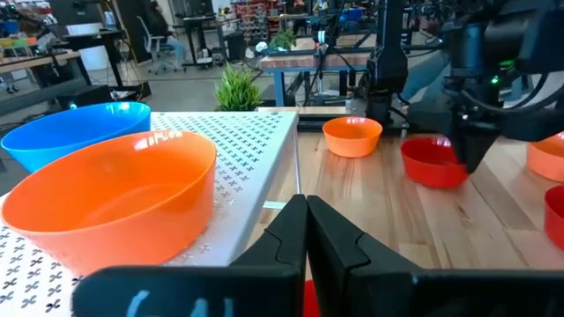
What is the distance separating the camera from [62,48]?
3.226 metres

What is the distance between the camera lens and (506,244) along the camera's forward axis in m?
0.348

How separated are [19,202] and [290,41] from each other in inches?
72.11

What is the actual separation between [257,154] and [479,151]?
307 millimetres

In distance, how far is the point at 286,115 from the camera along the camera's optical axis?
1.219 ft

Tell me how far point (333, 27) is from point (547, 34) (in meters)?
1.441

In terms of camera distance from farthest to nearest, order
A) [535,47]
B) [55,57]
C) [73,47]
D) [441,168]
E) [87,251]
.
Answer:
[73,47] > [55,57] > [441,168] > [535,47] > [87,251]

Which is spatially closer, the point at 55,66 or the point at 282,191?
the point at 282,191

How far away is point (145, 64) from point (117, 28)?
100.2cm

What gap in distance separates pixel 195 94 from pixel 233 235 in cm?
386.7

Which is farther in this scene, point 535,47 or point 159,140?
point 535,47

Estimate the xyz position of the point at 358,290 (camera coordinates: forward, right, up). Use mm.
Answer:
(56, 15, -25)

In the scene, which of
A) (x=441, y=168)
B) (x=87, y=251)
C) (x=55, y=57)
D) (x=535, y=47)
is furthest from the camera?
(x=55, y=57)

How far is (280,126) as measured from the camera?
0.342 meters

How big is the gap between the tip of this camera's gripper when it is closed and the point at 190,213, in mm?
81

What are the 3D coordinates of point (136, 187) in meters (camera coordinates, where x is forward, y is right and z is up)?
(0.233, -0.122, -0.023)

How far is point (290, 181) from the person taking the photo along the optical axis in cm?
51.4

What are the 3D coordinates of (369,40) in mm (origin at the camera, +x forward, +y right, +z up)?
(1700, 512, 716)

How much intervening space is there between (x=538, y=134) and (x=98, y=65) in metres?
4.395

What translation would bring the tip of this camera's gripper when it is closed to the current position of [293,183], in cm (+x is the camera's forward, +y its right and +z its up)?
(39.9, 0.6, -2.2)

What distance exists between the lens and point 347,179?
50.5 centimetres

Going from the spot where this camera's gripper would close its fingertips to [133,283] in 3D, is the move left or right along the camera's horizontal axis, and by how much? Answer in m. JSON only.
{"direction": "left", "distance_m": 0.028}

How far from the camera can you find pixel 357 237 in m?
0.071

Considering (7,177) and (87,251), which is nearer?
(87,251)

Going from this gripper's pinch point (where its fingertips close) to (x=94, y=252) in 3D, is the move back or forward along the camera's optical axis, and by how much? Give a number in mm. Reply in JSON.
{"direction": "forward", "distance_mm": 28}

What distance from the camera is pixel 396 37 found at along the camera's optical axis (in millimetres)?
565

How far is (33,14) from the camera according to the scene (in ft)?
10.552
